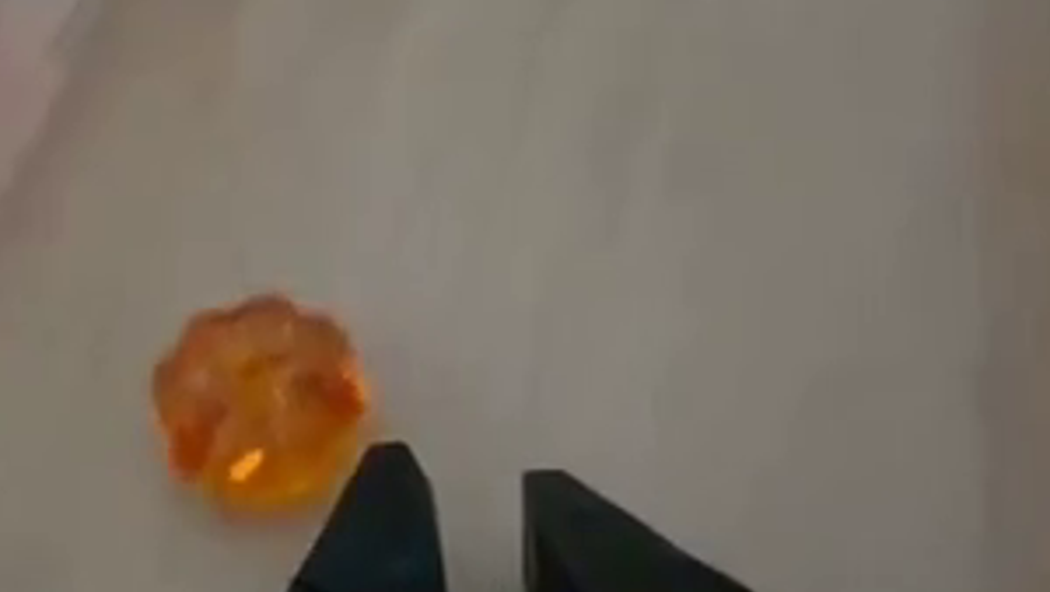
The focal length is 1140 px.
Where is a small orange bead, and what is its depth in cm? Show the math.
Location: (257, 376)
Endpoints: (165, 434), (363, 375)
Apparent size = sqrt((363 - 165)^2 + (434 - 375)^2) = 207 px
Real size: about 2.3 cm
Depth = focal length * real size / apparent size = 1140 * 2.3 / 207 = 12.7 cm
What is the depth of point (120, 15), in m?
0.178
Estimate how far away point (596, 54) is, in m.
0.170
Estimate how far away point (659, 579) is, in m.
0.083
